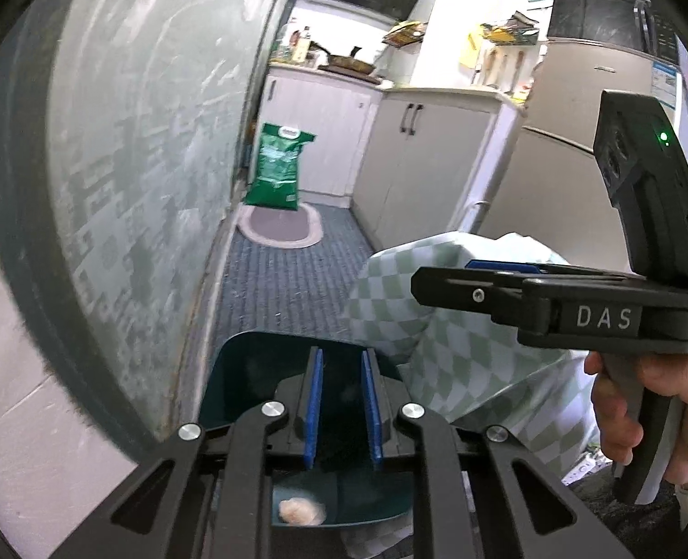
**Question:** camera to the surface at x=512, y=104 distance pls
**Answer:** 524 millimeters.

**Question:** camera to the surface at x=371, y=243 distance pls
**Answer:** 1242 millimeters.

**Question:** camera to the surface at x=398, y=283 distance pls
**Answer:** 332 millimeters.

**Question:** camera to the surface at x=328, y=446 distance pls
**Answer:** 447 millimeters.

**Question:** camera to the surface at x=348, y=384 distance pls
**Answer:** 369 millimeters.

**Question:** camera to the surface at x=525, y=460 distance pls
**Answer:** 48 millimeters.

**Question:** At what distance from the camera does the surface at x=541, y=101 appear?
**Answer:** 448 millimeters.

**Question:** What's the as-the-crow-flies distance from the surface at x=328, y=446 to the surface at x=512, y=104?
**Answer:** 898 millimeters.

